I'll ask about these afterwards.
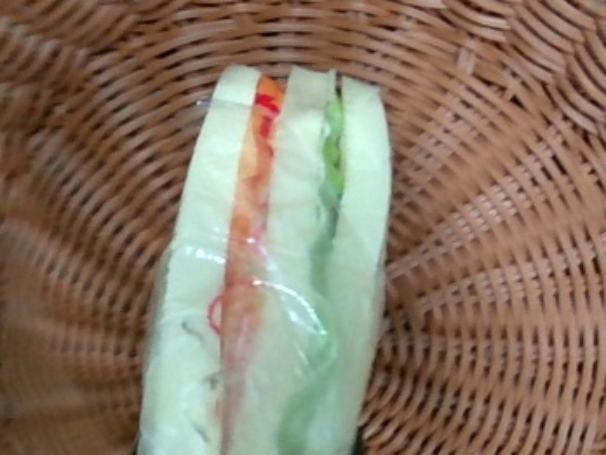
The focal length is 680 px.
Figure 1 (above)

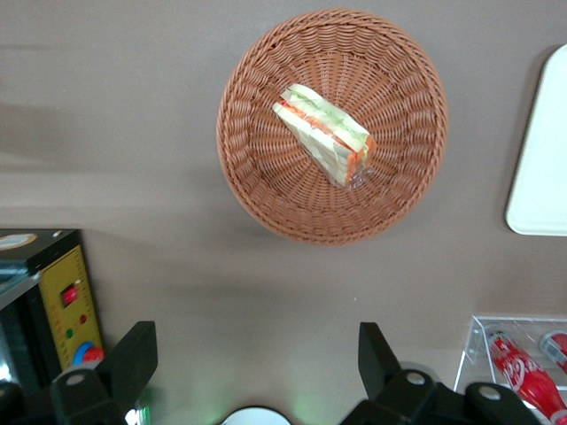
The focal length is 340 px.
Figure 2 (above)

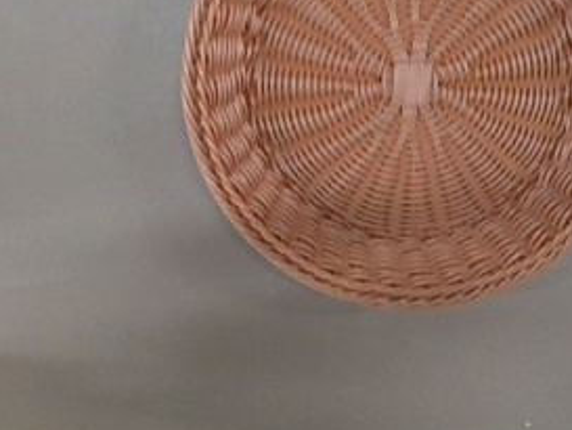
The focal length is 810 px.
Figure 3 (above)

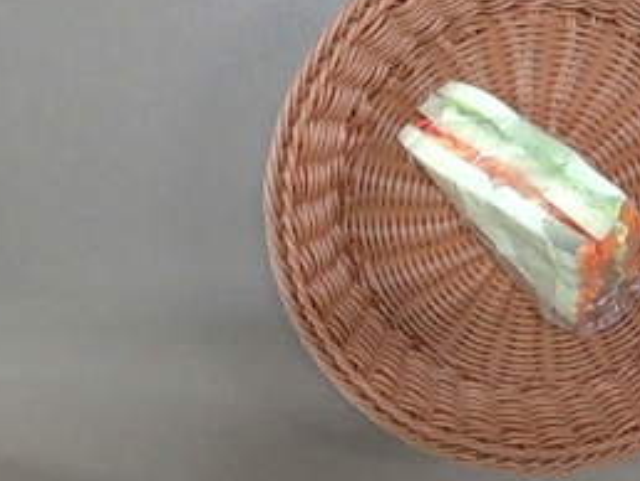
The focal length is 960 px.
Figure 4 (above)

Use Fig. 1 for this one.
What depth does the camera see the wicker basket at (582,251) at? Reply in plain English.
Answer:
In camera coordinates, the wicker basket at (582,251) has a depth of 209 millimeters.
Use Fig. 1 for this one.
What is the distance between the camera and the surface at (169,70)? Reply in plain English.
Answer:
The surface at (169,70) appears at a camera distance of 218 millimeters.
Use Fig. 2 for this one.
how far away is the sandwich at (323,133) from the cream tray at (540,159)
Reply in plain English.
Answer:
A string stretched from the cream tray at (540,159) to the sandwich at (323,133) would measure 340 millimeters.
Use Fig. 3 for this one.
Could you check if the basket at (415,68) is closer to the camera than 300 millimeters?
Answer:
No.
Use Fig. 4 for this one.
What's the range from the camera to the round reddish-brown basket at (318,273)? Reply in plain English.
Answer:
The camera is separated from the round reddish-brown basket at (318,273) by 538 millimeters.
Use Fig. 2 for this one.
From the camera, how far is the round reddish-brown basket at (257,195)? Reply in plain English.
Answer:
The range from the camera to the round reddish-brown basket at (257,195) is 482 millimeters.
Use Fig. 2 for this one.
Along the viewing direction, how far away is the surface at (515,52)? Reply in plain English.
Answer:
Relative to the camera, the surface at (515,52) sits at a depth of 450 millimeters.
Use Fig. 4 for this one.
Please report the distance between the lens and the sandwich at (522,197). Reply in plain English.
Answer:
The estimated depth of the sandwich at (522,197) from the camera is 453 millimeters.
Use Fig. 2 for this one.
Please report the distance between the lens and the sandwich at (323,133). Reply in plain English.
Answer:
The range from the camera to the sandwich at (323,133) is 388 millimeters.
